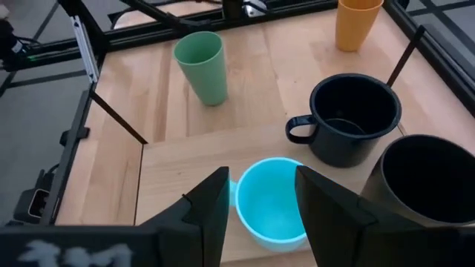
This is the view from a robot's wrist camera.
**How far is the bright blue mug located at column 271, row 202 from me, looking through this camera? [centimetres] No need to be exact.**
Approximately 30 cm.

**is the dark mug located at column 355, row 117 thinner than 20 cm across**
Yes.

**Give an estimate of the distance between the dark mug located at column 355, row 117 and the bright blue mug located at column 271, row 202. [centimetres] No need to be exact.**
Approximately 18 cm.

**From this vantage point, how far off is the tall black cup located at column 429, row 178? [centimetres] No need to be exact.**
Approximately 23 cm.

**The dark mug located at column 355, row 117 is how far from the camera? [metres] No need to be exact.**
Approximately 0.36 m.

